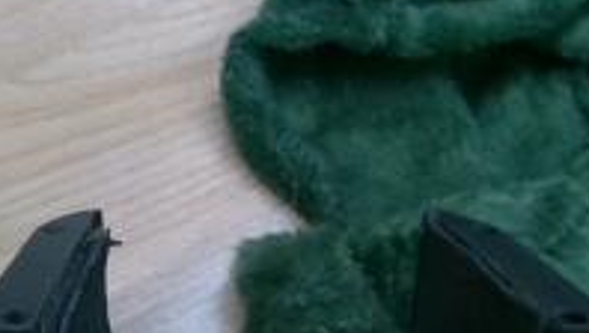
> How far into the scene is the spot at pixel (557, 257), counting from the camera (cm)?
12
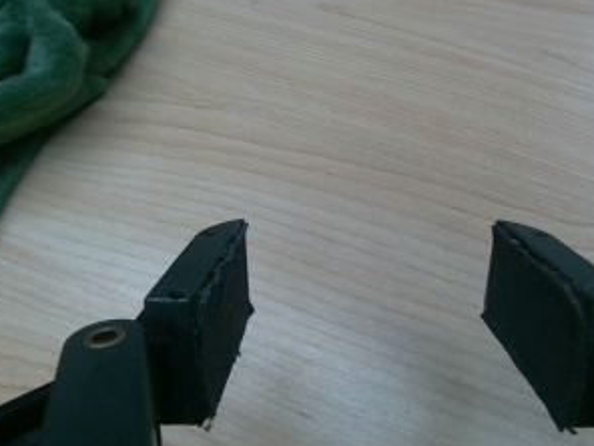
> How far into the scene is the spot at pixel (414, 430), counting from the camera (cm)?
11
